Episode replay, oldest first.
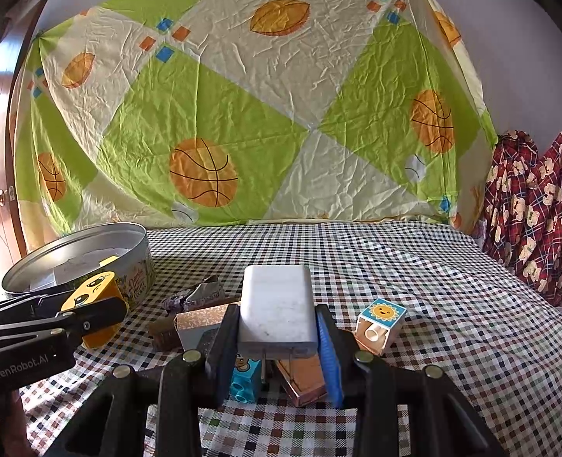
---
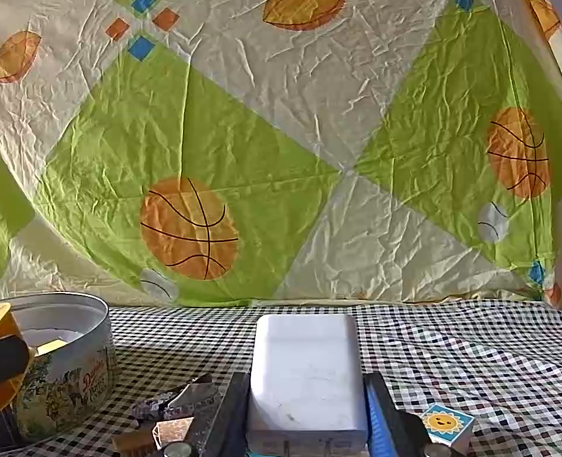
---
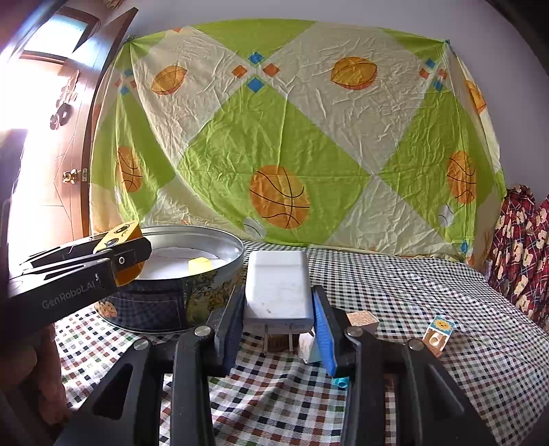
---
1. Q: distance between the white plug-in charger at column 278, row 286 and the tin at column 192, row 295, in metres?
0.133
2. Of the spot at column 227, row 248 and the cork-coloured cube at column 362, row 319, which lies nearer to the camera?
cork-coloured cube at column 362, row 319
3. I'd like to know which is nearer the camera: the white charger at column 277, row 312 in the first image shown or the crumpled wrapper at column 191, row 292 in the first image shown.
white charger
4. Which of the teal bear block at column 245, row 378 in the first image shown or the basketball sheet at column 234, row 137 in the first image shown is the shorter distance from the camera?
teal bear block
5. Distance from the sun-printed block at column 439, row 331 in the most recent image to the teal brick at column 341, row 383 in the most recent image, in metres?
0.131
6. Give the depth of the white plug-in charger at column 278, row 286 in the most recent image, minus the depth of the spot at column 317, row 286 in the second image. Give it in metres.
-0.442
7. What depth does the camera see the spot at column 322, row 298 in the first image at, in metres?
0.264
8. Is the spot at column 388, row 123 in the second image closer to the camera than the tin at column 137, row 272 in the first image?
nope
